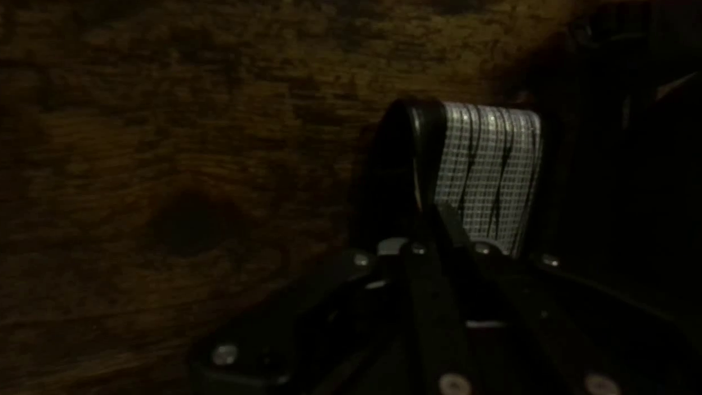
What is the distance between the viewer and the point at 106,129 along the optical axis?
136 millimetres

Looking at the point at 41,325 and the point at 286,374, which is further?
the point at 41,325

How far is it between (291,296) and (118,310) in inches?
3.48

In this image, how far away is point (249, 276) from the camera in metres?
0.17

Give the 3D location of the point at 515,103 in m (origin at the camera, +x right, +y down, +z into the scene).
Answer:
(0.080, -0.046, 0.199)

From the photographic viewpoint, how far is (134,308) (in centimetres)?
15.5

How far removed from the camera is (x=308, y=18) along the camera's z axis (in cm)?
15.2

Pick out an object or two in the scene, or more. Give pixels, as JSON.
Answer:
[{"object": "wallet", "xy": [488, 165]}]

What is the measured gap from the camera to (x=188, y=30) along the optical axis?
13.8 cm

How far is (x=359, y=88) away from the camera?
16.6 cm

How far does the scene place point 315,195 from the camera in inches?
6.74

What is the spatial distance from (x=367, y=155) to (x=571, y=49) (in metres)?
0.11

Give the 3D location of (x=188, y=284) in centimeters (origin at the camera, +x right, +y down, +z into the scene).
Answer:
(-6.3, 3.4, 16.0)

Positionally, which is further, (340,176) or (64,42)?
(340,176)

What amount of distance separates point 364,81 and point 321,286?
92 mm

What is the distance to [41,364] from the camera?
14.7 centimetres

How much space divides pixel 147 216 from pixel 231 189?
0.03m

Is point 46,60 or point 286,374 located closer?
point 286,374
